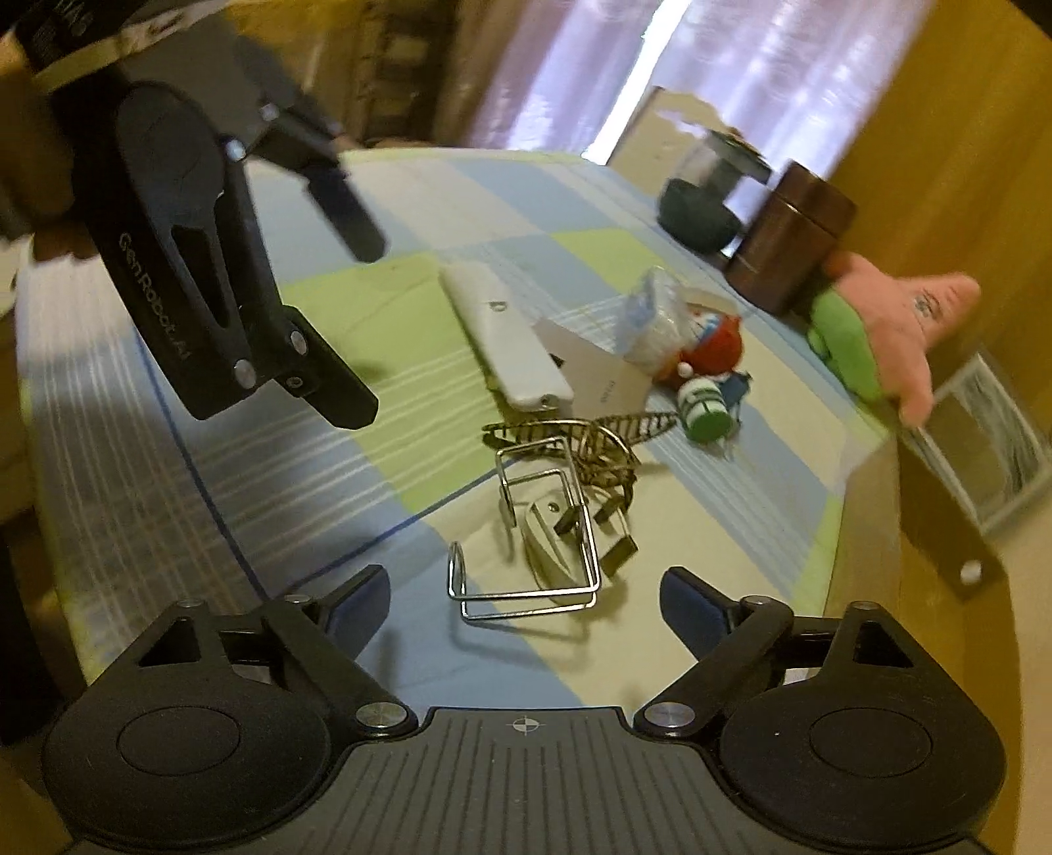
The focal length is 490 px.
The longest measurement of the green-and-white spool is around 43 millimeters.
